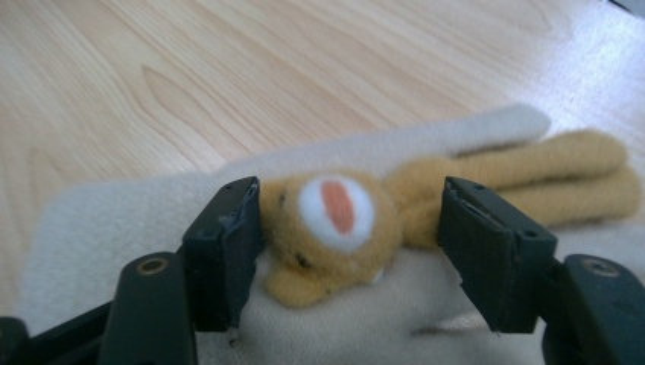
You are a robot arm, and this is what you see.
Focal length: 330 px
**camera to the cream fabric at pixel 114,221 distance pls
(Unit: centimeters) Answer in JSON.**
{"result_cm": 9.5}

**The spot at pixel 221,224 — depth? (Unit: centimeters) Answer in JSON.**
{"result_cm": 6.8}

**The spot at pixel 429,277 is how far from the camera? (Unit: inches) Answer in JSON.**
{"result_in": 3.8}

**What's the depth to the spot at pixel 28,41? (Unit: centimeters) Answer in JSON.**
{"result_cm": 15.4}

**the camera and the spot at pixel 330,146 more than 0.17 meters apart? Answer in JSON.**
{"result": false}

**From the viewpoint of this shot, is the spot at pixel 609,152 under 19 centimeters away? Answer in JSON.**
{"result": true}

